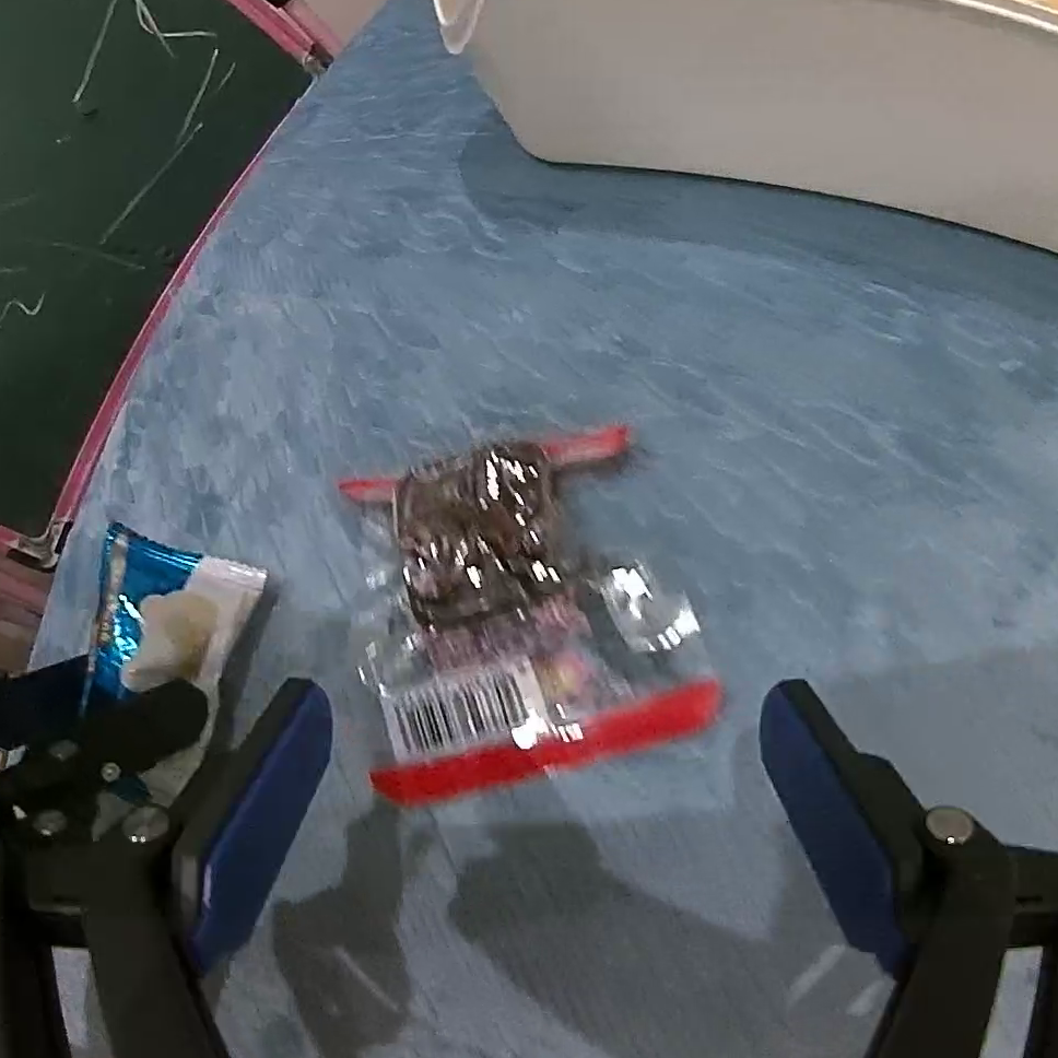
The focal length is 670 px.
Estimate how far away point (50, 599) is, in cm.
21.1
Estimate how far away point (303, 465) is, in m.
0.192
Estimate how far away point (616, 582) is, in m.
0.156
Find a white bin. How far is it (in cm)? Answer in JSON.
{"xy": [1008, 116], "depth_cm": 11.2}
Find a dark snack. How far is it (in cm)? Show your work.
Location: (479, 520)
Edge pixels: (466, 454), (495, 614)
Apparent size = √((495 - 466)² + (614 - 454)²) = 163 px
Physical size ≈ 3.8 cm
Distance from the camera = focal length × physical size / apparent size = 670 × 3.8 / 163 = 15.6 cm
